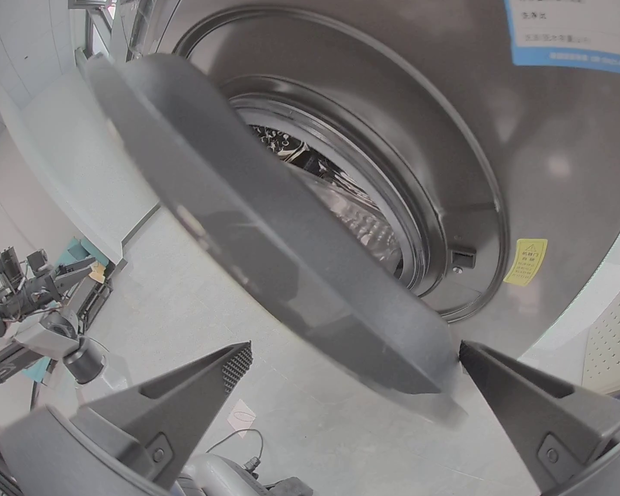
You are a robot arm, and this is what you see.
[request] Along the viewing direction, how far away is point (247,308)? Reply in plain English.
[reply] Point (247,308) is at a depth of 36.8 inches.
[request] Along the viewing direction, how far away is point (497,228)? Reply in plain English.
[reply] Point (497,228) is at a depth of 4.1 inches.
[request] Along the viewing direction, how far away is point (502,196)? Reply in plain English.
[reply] Point (502,196) is at a depth of 3.5 inches.
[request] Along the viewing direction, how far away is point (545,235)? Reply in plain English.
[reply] Point (545,235) is at a depth of 3.2 inches.
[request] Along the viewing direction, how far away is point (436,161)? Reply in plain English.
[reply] Point (436,161) is at a depth of 4.0 inches.
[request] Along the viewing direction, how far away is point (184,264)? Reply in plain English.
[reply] Point (184,264) is at a depth of 54.6 inches.
